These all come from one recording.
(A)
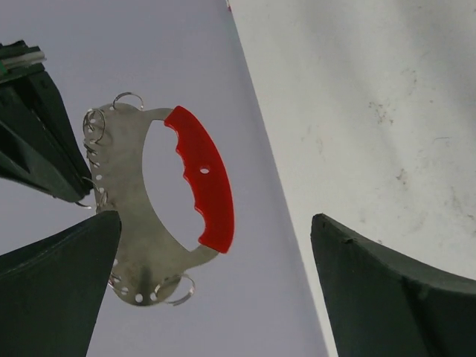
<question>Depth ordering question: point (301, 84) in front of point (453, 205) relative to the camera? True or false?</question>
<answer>False.</answer>
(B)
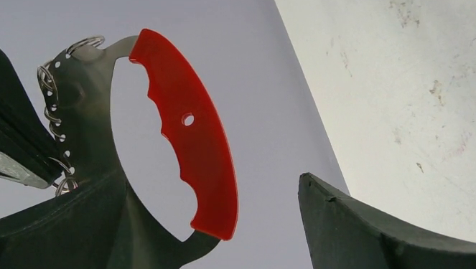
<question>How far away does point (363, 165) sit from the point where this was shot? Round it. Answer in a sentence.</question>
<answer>Looking through the camera, point (363, 165) is about 0.48 m away.</answer>
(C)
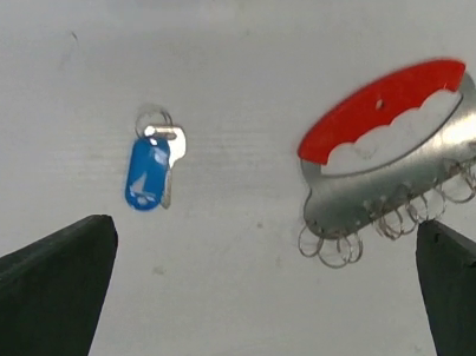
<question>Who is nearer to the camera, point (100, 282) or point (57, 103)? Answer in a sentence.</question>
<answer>Between point (100, 282) and point (57, 103), the one that comes first in depth is point (100, 282).</answer>
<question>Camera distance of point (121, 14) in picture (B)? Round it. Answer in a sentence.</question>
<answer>The distance between the camera and point (121, 14) in picture (B) comes out to 0.65 m.</answer>
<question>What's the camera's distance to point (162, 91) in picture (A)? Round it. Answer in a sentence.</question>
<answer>In camera coordinates, point (162, 91) in picture (A) has a depth of 0.69 m.</answer>
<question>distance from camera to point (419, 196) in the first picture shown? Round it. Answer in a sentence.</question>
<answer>The distance between the camera and point (419, 196) in the first picture shown comes out to 0.30 m.</answer>
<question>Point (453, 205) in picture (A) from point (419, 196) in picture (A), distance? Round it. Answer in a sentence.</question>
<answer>The distance of point (453, 205) in picture (A) from point (419, 196) in picture (A) is about 0.04 m.</answer>
